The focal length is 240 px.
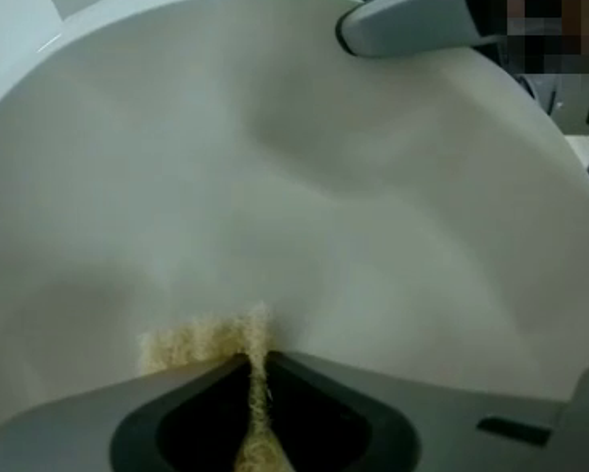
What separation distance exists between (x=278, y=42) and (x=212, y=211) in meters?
0.104

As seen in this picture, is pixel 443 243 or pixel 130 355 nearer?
pixel 130 355

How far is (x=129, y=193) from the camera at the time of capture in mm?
117

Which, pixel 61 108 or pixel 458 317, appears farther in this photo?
pixel 458 317

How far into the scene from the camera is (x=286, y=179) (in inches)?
5.93

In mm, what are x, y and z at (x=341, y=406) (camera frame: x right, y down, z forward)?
(15, 51, 65)

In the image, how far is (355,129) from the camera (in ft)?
0.470

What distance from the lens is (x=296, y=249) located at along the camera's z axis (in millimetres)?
142

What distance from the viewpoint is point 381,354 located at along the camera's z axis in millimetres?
132

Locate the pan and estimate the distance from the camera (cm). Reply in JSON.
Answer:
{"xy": [272, 159], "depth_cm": 14.9}

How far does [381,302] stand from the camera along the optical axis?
140 millimetres

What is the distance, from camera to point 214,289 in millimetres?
128

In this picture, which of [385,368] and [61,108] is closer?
[61,108]

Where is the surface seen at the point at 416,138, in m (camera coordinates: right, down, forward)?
(0.074, -0.057, 0.135)

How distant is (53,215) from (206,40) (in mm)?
120

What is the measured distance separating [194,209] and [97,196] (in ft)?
0.186

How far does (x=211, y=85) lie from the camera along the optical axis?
118 millimetres

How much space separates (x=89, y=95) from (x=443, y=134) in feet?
0.623
